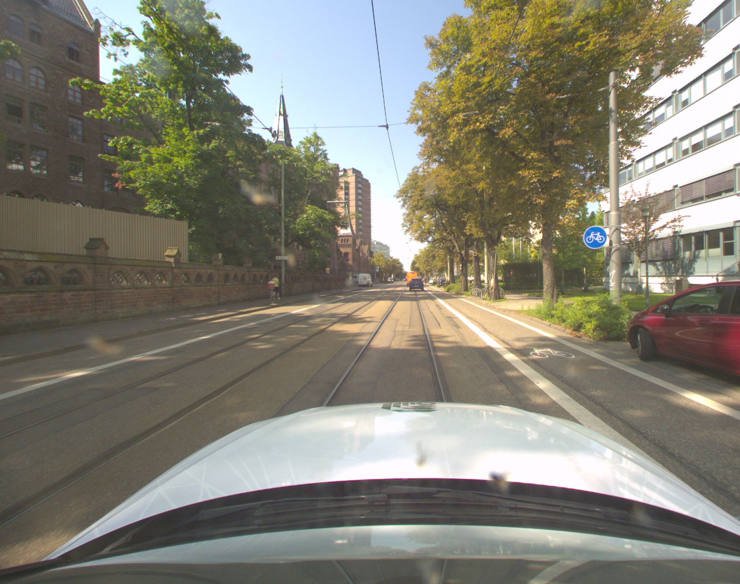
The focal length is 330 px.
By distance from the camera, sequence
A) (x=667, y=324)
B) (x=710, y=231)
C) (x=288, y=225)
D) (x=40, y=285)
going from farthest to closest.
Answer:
(x=288, y=225), (x=710, y=231), (x=40, y=285), (x=667, y=324)

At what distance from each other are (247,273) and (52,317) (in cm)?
1175

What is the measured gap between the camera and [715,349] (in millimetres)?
4255

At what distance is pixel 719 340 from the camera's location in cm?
421

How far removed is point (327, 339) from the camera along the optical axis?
8.36 metres

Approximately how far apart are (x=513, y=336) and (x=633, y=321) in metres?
2.70

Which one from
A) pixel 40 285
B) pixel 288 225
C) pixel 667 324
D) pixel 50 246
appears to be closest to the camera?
pixel 667 324

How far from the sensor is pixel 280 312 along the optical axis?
16.8 metres

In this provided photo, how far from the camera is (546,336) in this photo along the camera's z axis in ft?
26.5

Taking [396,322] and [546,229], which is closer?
[396,322]

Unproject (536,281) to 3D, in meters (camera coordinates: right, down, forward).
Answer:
(17.64, -1.05, 33.11)

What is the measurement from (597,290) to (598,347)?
2391 centimetres

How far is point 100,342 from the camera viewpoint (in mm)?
9505

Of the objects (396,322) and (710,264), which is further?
(710,264)

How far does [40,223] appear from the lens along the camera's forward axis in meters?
14.3

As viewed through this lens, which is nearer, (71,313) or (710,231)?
(71,313)

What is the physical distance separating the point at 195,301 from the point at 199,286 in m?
0.77

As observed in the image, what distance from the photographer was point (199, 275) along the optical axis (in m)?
17.8

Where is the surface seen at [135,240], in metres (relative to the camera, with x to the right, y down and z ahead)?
(-11.02, -2.45, 17.06)

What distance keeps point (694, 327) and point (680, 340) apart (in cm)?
36

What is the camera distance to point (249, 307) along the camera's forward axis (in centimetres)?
1890

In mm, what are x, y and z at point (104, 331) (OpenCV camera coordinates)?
(-7867, 1125, 10966)

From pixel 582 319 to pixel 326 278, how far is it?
35.9 metres
